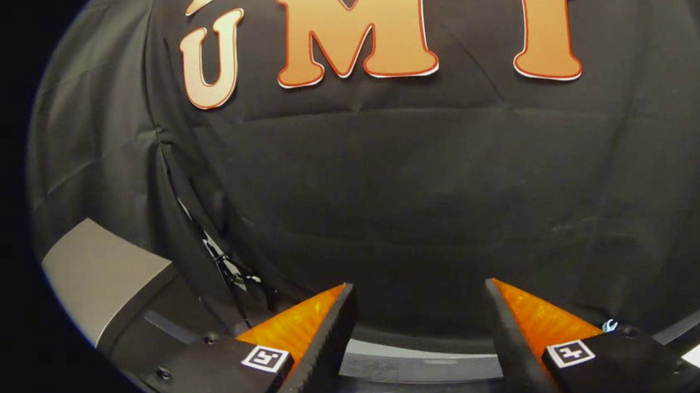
(1) If you measured straight from pixel <266, 286> to pixel <408, 0> with a ruler, what would you get? No need to be exact.
Solution: 55 inches
(2) Is pixel <408, 0> at less than 40 inches from the camera?
Solution: Yes
(3) Depth check: which is nearer the camera, pixel <545, 215> or pixel <192, 121>?
Solution: Pixel <545, 215>
(4) Which one's further back, pixel <266, 286> or pixel <620, 206>?
Solution: Pixel <266, 286>
(5) For this image, determine the depth of pixel <635, 266>. No need to be exact.
Solution: 19 inches
(6) So how far away from us is pixel <351, 52> in this picture? No need to be exact.
Solution: 20 inches
